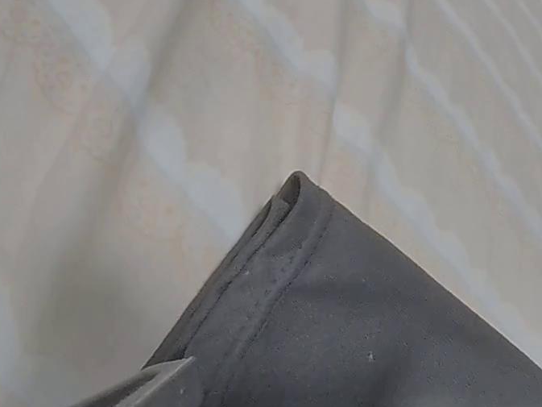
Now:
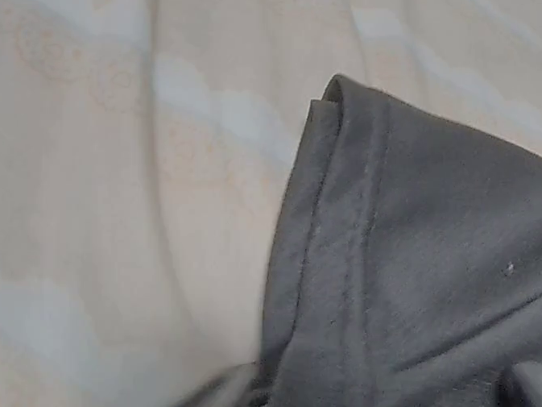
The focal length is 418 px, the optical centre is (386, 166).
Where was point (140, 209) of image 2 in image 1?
[96, 253]
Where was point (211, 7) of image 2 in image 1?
[212, 75]
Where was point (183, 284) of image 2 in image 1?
[111, 324]
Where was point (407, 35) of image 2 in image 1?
[374, 146]
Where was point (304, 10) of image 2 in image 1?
[293, 99]
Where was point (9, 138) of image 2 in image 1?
[8, 154]
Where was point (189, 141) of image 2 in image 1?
[151, 205]
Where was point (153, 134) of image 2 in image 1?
[124, 190]
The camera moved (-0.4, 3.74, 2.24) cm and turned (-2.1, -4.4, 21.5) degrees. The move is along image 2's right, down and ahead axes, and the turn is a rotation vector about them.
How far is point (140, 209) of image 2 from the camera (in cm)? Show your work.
In image 1: (96, 253)
Lens distortion: too large to triangulate
Estimated depth ≈ 8.6 cm
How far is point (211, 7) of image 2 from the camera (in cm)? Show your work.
In image 1: (212, 75)
Lens distortion: too large to triangulate
Estimated depth ≈ 12.8 cm
